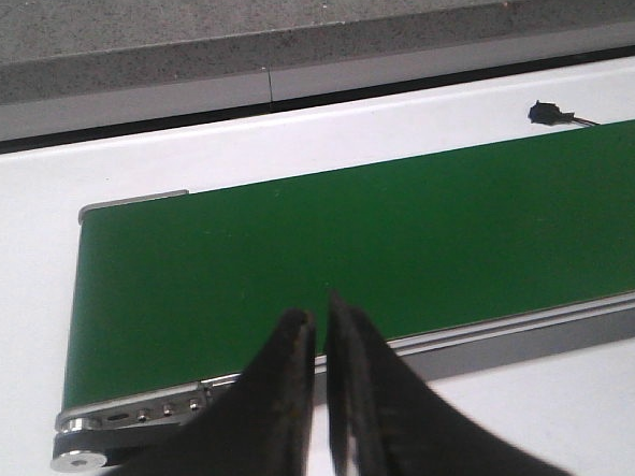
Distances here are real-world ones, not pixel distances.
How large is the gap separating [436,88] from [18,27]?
423 mm

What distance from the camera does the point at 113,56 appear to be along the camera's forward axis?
1.546 ft

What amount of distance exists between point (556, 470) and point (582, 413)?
33.9cm

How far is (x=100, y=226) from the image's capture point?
0.38 m

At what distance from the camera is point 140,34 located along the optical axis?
1.582 feet

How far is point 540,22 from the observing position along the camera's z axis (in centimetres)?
54.0

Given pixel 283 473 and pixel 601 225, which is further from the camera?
pixel 601 225

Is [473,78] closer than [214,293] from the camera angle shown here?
No

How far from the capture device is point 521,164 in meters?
0.40

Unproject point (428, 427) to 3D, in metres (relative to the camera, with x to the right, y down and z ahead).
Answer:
(0.015, 0.025, 0.071)

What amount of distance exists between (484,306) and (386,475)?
0.917 ft

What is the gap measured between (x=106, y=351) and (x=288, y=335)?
0.816 ft

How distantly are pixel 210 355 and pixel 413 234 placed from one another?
15.7 cm

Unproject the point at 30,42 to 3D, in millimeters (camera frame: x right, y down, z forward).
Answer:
(-260, -178, 478)

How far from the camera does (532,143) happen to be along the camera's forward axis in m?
0.42

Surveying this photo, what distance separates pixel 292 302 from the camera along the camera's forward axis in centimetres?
33.6

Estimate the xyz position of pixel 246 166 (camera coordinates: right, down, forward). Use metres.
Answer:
(-0.069, -0.070, 0.511)

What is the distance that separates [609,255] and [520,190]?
73 millimetres

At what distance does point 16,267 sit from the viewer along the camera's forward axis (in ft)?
1.44

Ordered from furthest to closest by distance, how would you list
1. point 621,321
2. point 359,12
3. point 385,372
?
point 359,12 > point 621,321 > point 385,372

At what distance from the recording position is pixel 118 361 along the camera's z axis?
0.31 meters

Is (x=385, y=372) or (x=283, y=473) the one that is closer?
(x=283, y=473)

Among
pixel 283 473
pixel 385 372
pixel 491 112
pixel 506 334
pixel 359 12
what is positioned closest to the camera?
pixel 283 473
